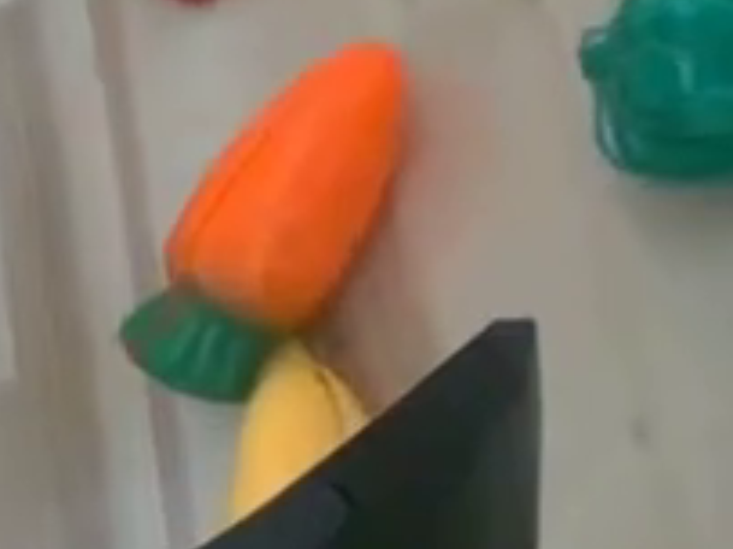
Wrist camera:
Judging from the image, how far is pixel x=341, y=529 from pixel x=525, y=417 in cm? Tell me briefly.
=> The segment joining pixel x=341, y=529 and pixel x=525, y=417 has a length of 2.4 centimetres.
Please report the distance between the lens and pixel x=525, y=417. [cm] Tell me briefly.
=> In this image, the depth of pixel x=525, y=417 is roughly 8.9 centimetres.
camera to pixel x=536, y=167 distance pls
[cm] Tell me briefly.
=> Pixel x=536, y=167 sits 27.2 centimetres from the camera.
